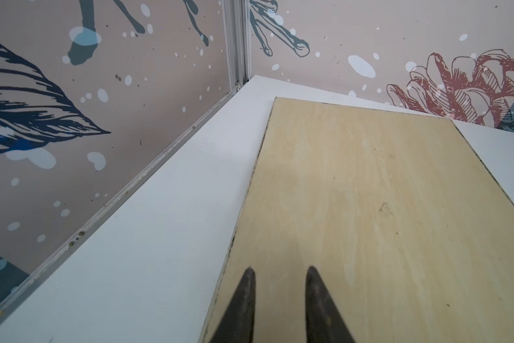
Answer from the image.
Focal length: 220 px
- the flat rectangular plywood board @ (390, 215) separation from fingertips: 0.178 meters.
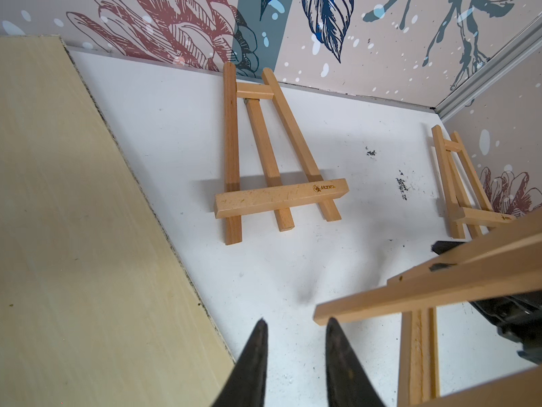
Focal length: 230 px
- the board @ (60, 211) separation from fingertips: 0.257 meters.
